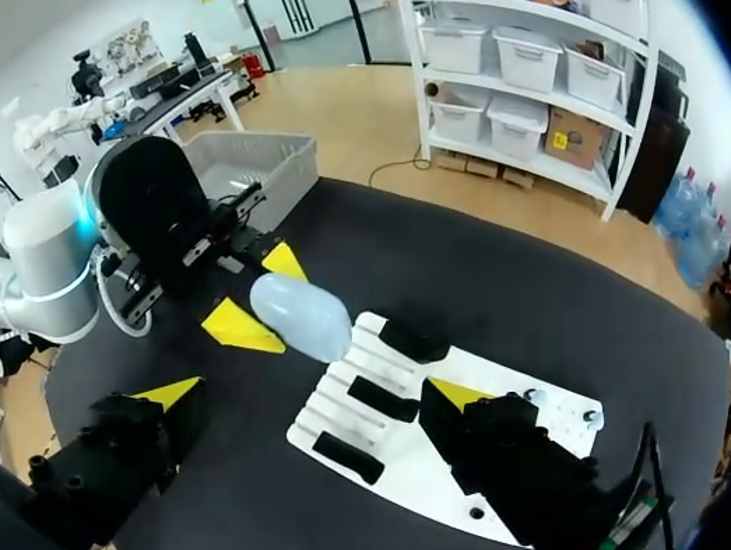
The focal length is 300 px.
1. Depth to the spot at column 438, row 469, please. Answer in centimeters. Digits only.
21.7
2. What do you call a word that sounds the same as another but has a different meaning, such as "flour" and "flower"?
It is called a homophone.
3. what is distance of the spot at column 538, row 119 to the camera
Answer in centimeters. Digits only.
113.4
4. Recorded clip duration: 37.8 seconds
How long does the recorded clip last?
The recorded clip lasts 37.8 seconds.
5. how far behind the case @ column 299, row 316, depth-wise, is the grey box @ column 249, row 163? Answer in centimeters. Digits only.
40.4
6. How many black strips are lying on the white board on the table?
Three black strips
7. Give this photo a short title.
Robot Gripper at a Black Worktable
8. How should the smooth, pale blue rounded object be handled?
Grip it gently but steadily from both sides, since its smooth, rounded surface could slip.
